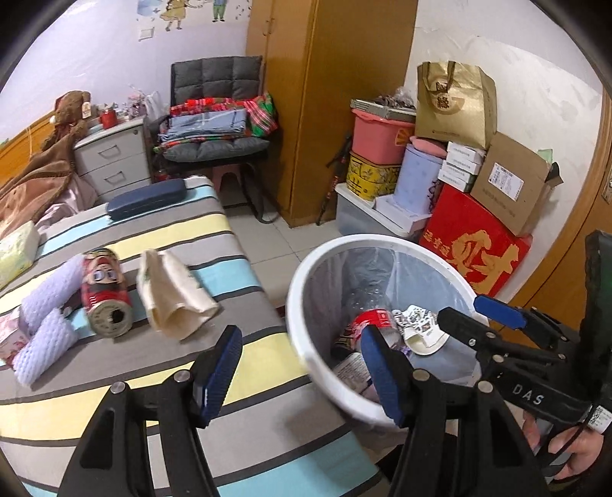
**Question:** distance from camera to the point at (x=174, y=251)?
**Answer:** Around 25.0 centimetres.

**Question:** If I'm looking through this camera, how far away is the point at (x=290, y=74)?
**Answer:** I'd estimate 68.3 centimetres.

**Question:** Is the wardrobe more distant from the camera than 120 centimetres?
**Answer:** no

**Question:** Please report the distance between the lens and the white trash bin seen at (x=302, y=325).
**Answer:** 19.4 centimetres, roughly.

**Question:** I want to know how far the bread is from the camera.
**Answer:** This photo doesn't show any bread.

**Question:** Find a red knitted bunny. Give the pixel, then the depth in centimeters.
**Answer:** There isn't a red knitted bunny in this view.

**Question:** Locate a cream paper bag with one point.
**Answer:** (x=172, y=294)

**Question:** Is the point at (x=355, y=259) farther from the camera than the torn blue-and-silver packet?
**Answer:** This photo doesn't show any torn blue-and-silver packet.

